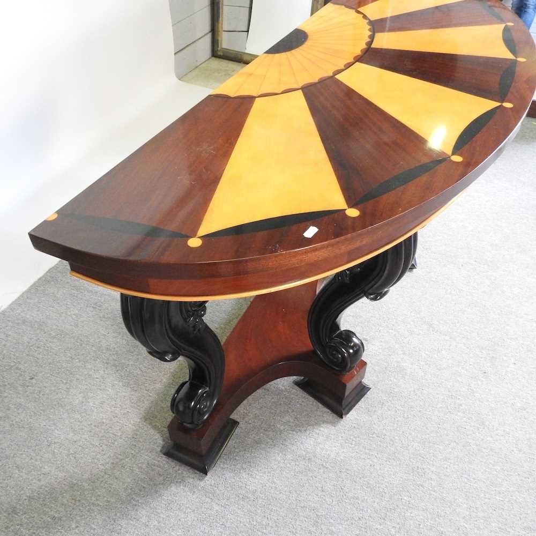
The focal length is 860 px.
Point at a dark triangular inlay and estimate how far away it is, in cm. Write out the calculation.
Pixel: (447, 69)
Edge pixels: (360, 58), (510, 80)
Size in the image = sqrt((510 - 360)^2 + (80 - 58)^2) = 152 px
Actual size: about 37.1 cm
Distance = focal length * actual size / size in the image = 860 * 37.1 / 152 = 209.9 cm
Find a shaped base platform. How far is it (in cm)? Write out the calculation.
Pixel: (263, 364)
Edge pixels: (173, 458), (314, 295)
Size in the image = sqrt((314 - 173)^2 + (458 - 295)^2) = 216 px
Actual size: about 55.3 cm
Distance = focal length * actual size / size in the image = 860 * 55.3 / 216 = 220.2 cm
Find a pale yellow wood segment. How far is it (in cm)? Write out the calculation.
Pixel: (418, 103)
Edge pixels: (340, 74), (470, 122)
Size in the image = sqrt((470 - 340)^2 + (122 - 74)^2) = 139 px
Actual size: about 31.7 cm
Distance = focal length * actual size / size in the image = 860 * 31.7 / 139 = 196.1 cm
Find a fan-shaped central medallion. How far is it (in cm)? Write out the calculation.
Pixel: (305, 54)
Edge pixels: (217, 94), (367, 22)
Size in the image = sqrt((367 - 217)^2 + (94 - 22)^2) = 166 px
Actual size: about 42.2 cm
Distance = focal length * actual size / size in the image = 860 * 42.2 / 166 = 218.6 cm
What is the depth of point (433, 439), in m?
2.15
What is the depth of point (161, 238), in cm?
159.7
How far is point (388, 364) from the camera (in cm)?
232.8
